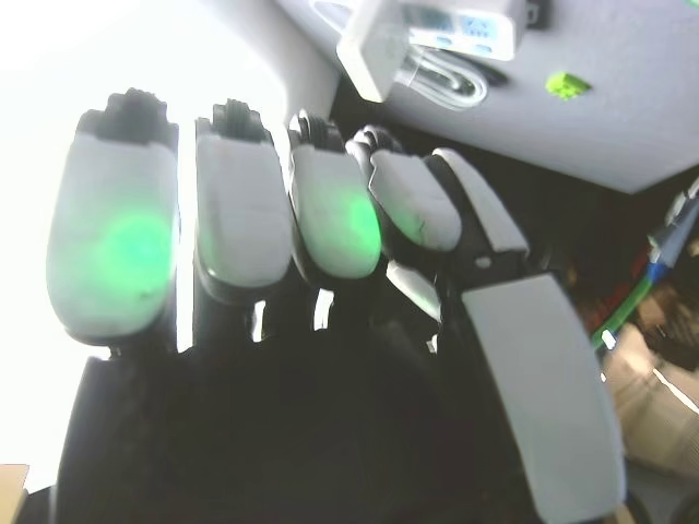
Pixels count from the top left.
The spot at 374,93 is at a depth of 36.2 cm.
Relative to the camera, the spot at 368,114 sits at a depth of 83.6 cm.
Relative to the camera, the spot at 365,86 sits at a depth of 35.7 cm.
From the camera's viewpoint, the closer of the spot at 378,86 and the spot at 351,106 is the spot at 378,86.
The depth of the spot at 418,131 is 88.0 cm.
